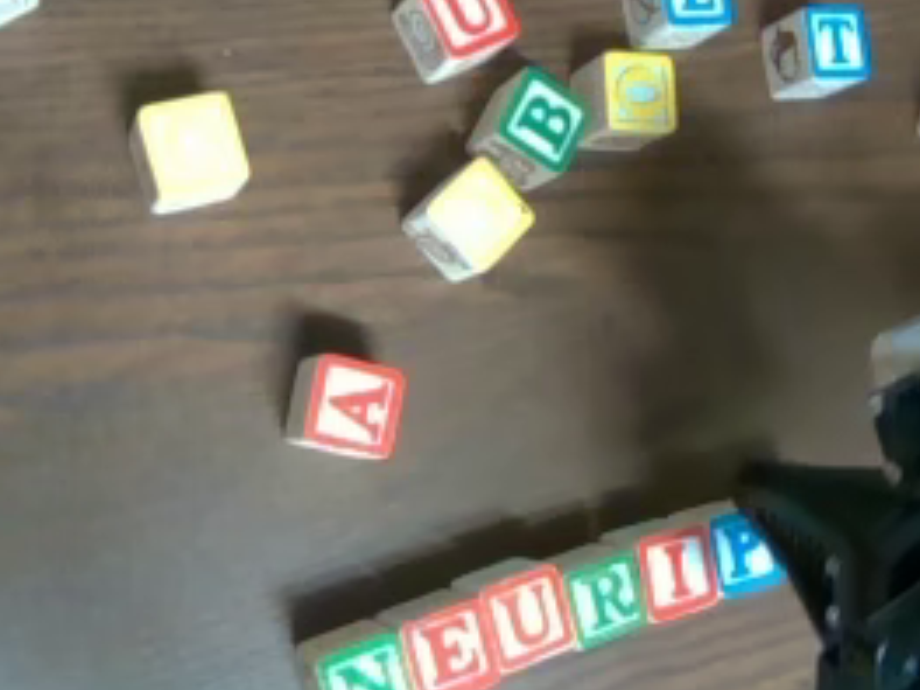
The arm nudges the yellow cube at (187,148) directly toward the blue-faced cube at (816,54). In which image direction does the yellow cube at (187,148) move, left or right?
Right

Which direction, right or left from the camera's perspective, does the yellow cube at (187,148) travel if someone pushes it directly toward the blue-faced cube at (816,54)?
Right

